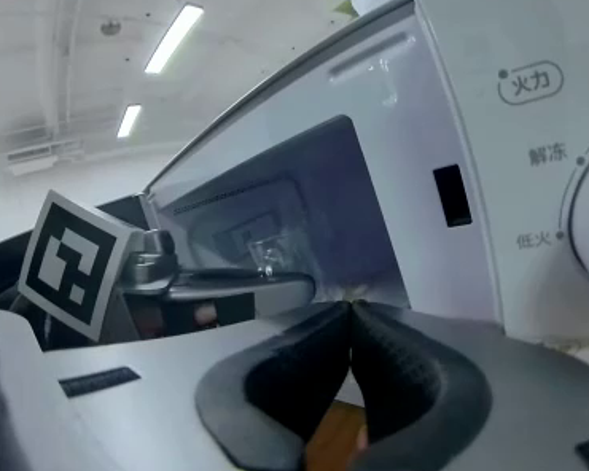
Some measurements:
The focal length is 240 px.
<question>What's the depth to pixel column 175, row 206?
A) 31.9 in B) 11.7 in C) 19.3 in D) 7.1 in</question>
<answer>B</answer>
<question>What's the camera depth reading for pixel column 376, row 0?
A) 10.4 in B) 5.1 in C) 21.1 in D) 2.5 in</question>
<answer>B</answer>
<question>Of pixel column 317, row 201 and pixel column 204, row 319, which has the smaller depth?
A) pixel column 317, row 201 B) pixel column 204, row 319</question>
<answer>B</answer>
